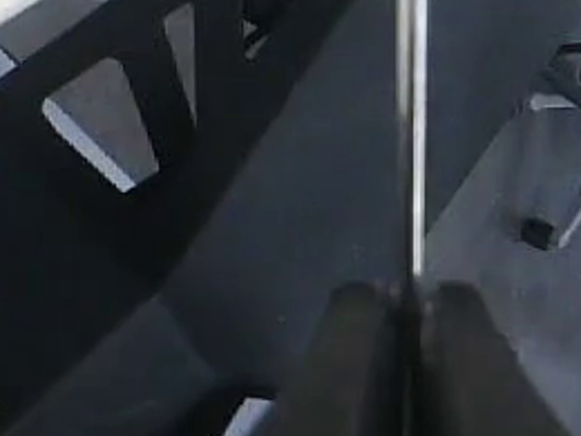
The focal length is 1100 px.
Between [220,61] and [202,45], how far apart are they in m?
0.011

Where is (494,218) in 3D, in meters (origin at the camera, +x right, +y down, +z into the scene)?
(0.371, 0.002, 1.992)

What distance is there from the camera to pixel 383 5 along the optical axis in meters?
0.313

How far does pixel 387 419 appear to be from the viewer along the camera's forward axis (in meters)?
0.095

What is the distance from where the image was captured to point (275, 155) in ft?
1.117

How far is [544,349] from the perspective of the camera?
2.326m

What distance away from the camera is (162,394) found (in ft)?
1.279

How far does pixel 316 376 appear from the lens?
9.6 cm

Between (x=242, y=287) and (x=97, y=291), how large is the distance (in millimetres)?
47

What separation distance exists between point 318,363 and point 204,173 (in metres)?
0.260

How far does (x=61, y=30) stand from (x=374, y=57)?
13.0cm

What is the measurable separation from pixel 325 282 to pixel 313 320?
0.72 inches

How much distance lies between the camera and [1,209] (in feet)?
1.237

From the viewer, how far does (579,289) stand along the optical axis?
2.392 metres

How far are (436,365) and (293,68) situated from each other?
23.6cm

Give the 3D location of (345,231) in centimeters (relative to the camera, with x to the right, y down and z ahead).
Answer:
(1.8, 0.4, 37.2)

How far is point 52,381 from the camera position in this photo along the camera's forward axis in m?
0.353

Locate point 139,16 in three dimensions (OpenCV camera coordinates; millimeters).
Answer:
(-52, -68, 376)
